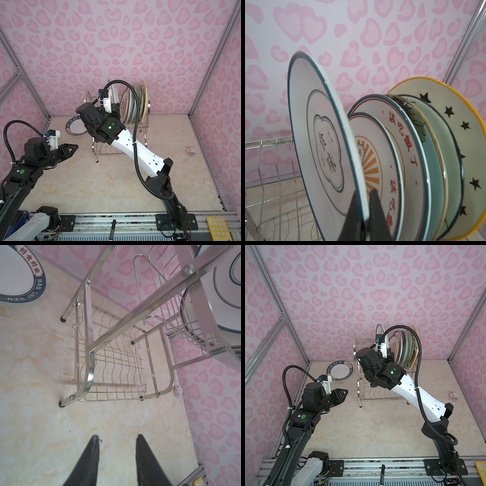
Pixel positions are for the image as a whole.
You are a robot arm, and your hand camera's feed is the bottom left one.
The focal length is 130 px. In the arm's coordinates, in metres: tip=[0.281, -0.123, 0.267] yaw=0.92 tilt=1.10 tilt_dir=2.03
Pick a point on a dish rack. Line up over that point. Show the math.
Dish rack: at (90, 361)
Spot straight below the gripper: (29, 440)
Offset right in the picture ≈ 0.035 m
Offset up in the picture ≈ 0.114 m
Picture right, in the arm's axes = (cos(yaw), sin(yaw)) = (cos(0.92), sin(0.92)) = (0.606, 0.796)
Picture up, in the arm's axes = (-sin(yaw), cos(yaw)) = (-0.796, 0.606)
Move = offset right × picture right + offset up × picture up = 0.035 × (0.606, 0.796) + 0.114 × (-0.796, 0.606) = (-0.070, 0.097) m
Target = tip + move = (0.281, -0.123) + (-0.070, 0.097) = (0.211, -0.026) m
Distance to move = √((-0.070)² + 0.097²) = 0.120 m
Lined up before moving (within 0.02 m)? 0.120 ≥ 0.02, so no
